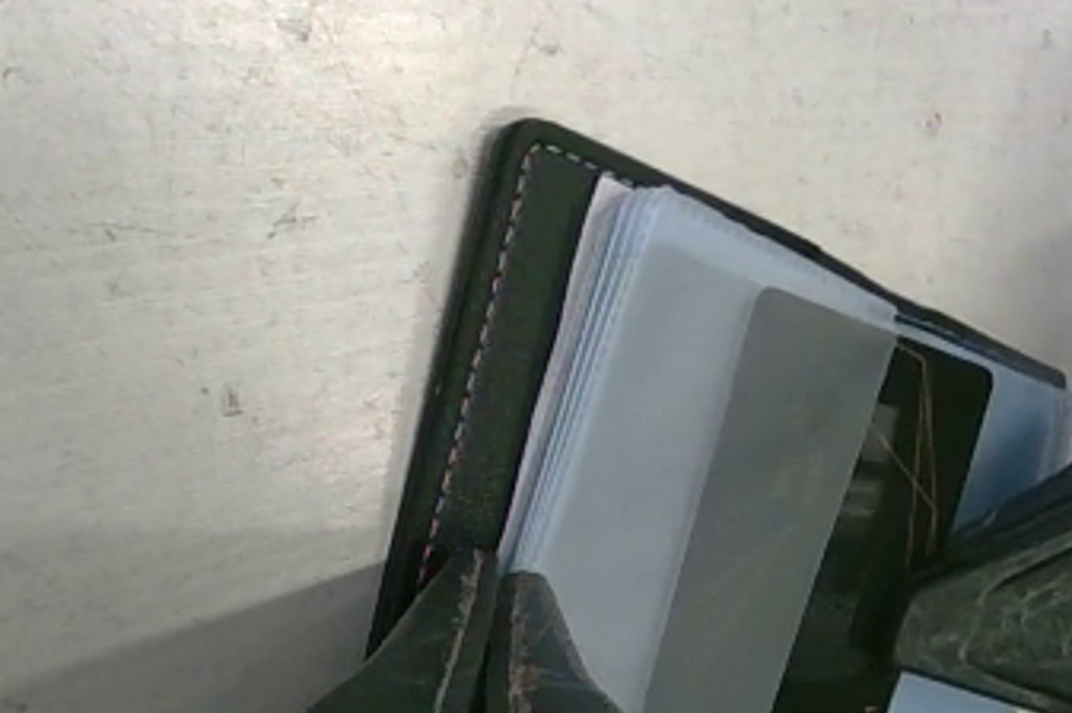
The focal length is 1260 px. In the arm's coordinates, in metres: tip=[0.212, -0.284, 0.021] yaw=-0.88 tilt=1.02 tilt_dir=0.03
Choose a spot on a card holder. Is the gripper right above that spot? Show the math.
Card holder: pixel (507, 323)
Spot straight below the gripper: (454, 582)
Gap right in the picture: about 0.003 m
Gap up in the picture: about 0.032 m
Picture right, in the arm's axes = (cos(yaw), sin(yaw)) = (cos(-0.88), sin(-0.88)) = (0.637, -0.771)
Picture up, in the arm's axes = (-sin(yaw), cos(yaw)) = (0.771, 0.637)
Move = gap right * picture right + gap up * picture up = 0.003 * (0.637, -0.771) + 0.032 * (0.771, 0.637) = (0.027, 0.018) m
Goal = tip + move = (0.212, -0.284) + (0.027, 0.018) = (0.239, -0.266) m
Length of the move = sqrt(0.027^2 + 0.018^2) = 0.032 m
Lined up (within 0.02 m)? 0.032 >= 0.02, so no
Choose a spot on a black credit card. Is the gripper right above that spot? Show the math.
Black credit card: pixel (930, 428)
Spot straight below the gripper: (454, 582)
Gap right in the picture: about 0.086 m
Gap up in the picture: about 0.013 m
Picture right, in the arm's axes = (cos(yaw), sin(yaw)) = (cos(-0.88), sin(-0.88)) = (0.637, -0.771)
Picture up, in the arm's axes = (-sin(yaw), cos(yaw)) = (0.771, 0.637)
Move = gap right * picture right + gap up * picture up = 0.086 * (0.637, -0.771) + 0.013 * (0.771, 0.637) = (0.065, -0.058) m
Goal = tip + move = (0.212, -0.284) + (0.065, -0.058) = (0.277, -0.342) m
Length of the move = sqrt(0.065^2 + (-0.058)^2) = 0.087 m
Lined up (within 0.02 m)? 0.087 >= 0.02, so no
